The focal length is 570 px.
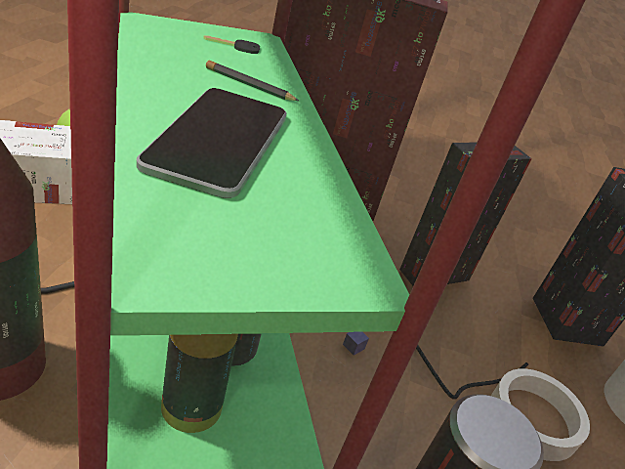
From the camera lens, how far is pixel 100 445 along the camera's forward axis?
0.34 meters

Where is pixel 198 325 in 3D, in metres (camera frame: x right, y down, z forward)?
(-0.061, 0.049, 0.305)

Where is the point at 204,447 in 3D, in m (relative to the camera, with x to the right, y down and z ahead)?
(-0.089, 0.175, 0.471)

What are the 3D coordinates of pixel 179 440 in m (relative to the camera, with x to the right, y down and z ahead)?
(-0.110, 0.169, 0.471)

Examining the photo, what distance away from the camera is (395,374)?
36.0 cm

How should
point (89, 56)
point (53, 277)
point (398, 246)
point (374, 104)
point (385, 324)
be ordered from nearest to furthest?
1. point (89, 56)
2. point (385, 324)
3. point (53, 277)
4. point (374, 104)
5. point (398, 246)

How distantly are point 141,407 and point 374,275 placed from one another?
0.842ft

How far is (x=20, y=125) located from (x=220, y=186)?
44.6cm

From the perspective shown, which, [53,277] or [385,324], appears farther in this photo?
[53,277]

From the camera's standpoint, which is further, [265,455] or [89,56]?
[265,455]

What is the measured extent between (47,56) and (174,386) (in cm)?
81.0

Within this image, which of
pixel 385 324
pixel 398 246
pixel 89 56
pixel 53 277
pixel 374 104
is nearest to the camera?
pixel 89 56

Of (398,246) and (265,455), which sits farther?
(398,246)

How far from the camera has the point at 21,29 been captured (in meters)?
1.09

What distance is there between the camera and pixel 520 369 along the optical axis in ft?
2.03

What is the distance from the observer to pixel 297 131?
1.613 ft

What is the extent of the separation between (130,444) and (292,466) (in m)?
0.13

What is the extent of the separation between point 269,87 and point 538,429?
0.44 metres

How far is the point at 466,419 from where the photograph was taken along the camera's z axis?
0.44 metres

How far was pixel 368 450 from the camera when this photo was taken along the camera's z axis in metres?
0.52

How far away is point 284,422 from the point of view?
0.51 metres

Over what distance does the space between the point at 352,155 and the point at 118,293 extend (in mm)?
529

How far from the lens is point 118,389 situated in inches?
19.52
